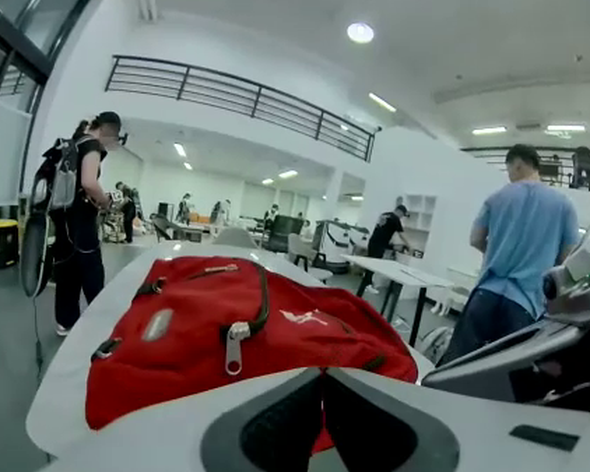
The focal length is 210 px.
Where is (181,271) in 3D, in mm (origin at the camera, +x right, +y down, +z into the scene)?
(-181, 52, 316)

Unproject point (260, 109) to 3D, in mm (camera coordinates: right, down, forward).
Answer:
(-753, -2664, 4218)

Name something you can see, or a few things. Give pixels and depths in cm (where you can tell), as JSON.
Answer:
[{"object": "blue shirt", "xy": [519, 243]}, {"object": "backpack", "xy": [238, 328], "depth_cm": 16.3}]

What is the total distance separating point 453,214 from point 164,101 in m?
5.572

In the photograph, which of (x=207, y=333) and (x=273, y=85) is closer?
(x=207, y=333)

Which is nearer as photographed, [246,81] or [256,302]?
[256,302]

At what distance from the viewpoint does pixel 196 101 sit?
3.771 meters

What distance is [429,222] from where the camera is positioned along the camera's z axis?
330.1 centimetres

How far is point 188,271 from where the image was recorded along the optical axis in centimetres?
31.0

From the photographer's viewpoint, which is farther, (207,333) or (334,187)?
(334,187)

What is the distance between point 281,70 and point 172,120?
2.599 meters

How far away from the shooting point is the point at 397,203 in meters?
3.967

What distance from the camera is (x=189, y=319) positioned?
0.593 feet

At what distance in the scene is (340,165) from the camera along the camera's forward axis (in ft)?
16.077

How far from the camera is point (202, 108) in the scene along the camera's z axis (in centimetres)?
374.0

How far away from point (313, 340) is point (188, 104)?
15.767 feet

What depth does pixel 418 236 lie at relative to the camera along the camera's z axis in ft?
11.392

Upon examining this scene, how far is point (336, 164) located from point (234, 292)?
5.057 m
